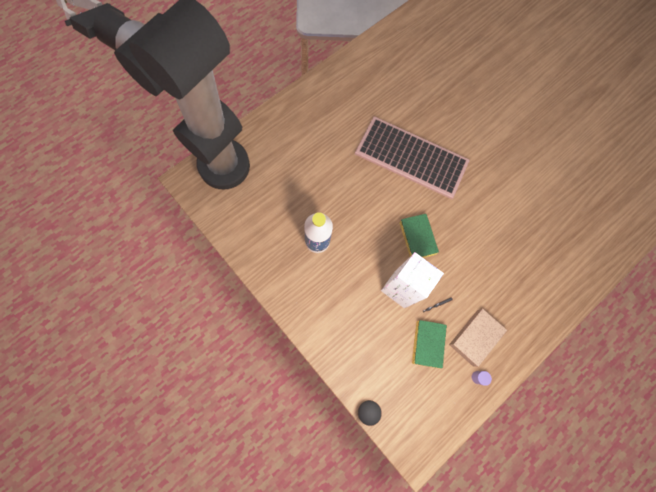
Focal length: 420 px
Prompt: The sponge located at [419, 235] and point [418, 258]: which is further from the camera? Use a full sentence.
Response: Of the two, the sponge located at [419, 235] and point [418, 258], the farther is the sponge located at [419, 235].

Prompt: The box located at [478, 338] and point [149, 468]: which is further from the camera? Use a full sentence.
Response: Of the two, the box located at [478, 338] and point [149, 468], the farther is point [149, 468].

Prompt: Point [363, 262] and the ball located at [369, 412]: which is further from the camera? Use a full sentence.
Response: Of the two, point [363, 262] and the ball located at [369, 412], the farther is point [363, 262].

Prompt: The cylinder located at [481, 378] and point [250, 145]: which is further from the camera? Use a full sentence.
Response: Of the two, the cylinder located at [481, 378] and point [250, 145], the farther is point [250, 145].

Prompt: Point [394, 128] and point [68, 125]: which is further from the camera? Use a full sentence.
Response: Of the two, point [394, 128] and point [68, 125], the farther is point [68, 125].

